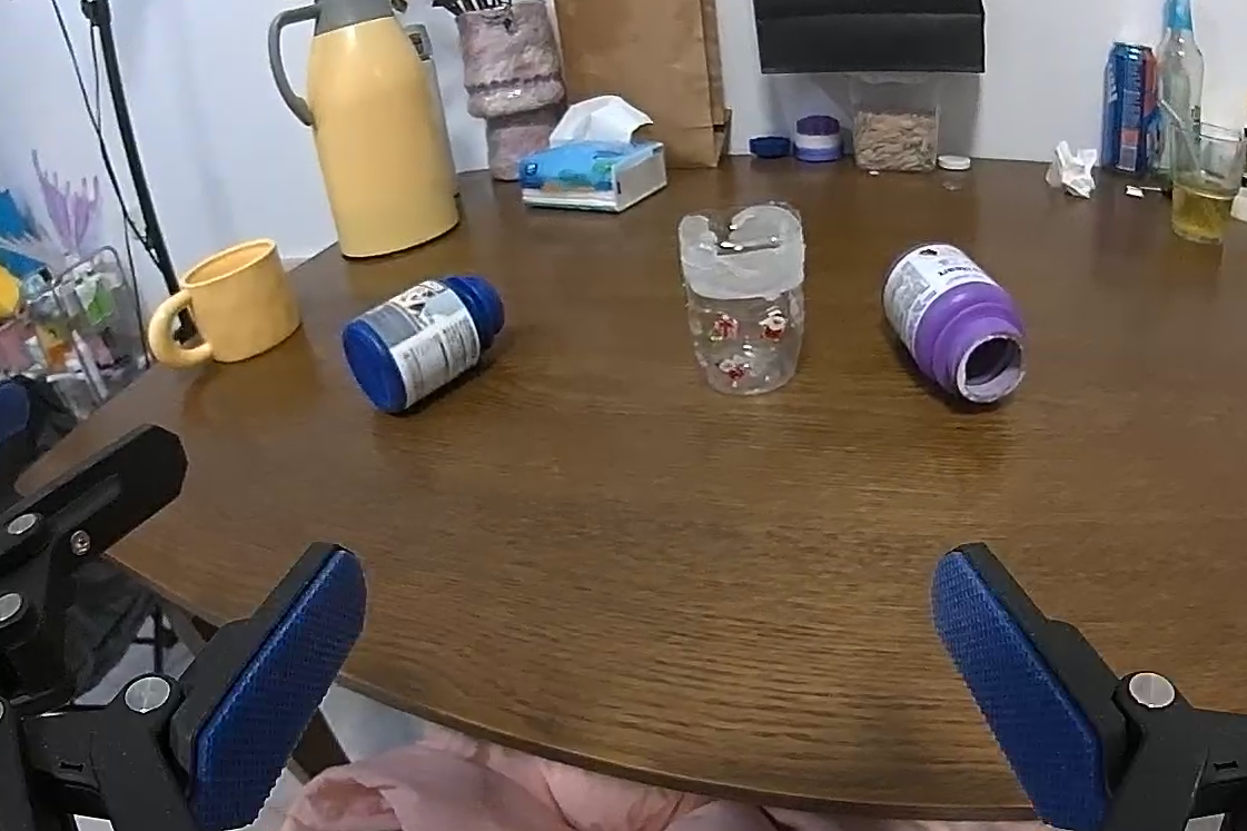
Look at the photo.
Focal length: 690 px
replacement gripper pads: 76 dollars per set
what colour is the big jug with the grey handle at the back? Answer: it's a pale yellow.
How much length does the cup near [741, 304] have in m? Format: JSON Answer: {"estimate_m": 0.108}
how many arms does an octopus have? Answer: an octopus has eight arms.
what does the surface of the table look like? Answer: it has a brown wood grain running across it.
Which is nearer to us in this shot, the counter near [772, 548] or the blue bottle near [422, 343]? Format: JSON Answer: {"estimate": "counter"}
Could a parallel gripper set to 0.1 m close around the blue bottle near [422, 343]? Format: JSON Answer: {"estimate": true}
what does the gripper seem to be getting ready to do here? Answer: pick up items on the table
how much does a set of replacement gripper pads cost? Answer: 76 dollars
